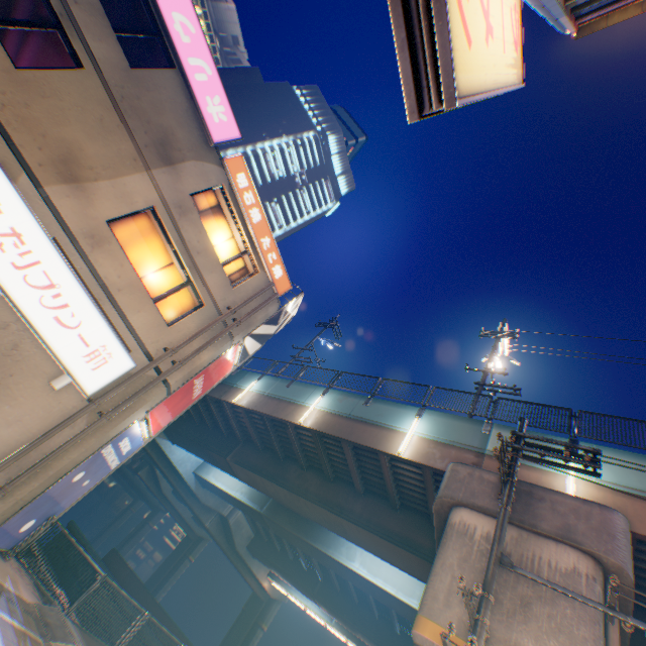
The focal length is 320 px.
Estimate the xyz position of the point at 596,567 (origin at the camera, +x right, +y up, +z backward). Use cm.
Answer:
(606, -543, -716)

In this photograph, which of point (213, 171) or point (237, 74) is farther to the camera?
point (237, 74)

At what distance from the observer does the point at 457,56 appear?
94.6 inches

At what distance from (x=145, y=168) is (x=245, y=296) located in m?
5.56

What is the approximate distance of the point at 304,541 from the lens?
19.6 m

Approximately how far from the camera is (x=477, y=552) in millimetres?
7977

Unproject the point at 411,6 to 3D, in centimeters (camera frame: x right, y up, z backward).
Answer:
(62, 220, -225)

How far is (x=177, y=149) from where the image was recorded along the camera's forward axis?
11.0m

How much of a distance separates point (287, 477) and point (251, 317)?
354 inches

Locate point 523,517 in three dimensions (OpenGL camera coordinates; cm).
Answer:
(513, -497, -827)

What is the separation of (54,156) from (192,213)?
3.91m

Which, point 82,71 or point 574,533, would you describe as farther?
point 82,71

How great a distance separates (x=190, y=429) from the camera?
23203 mm

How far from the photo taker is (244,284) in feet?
44.2

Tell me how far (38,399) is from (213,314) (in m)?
5.59

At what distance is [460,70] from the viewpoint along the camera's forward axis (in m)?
2.47

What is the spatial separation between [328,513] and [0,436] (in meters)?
12.3

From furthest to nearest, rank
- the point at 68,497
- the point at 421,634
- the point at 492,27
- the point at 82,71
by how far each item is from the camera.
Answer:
1. the point at 68,497
2. the point at 82,71
3. the point at 421,634
4. the point at 492,27

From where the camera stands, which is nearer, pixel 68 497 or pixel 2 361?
pixel 2 361

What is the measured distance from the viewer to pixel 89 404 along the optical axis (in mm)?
9102

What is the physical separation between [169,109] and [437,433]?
48.7 feet

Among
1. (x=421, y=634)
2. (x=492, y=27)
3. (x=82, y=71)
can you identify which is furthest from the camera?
(x=82, y=71)

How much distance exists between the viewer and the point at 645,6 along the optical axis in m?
14.6
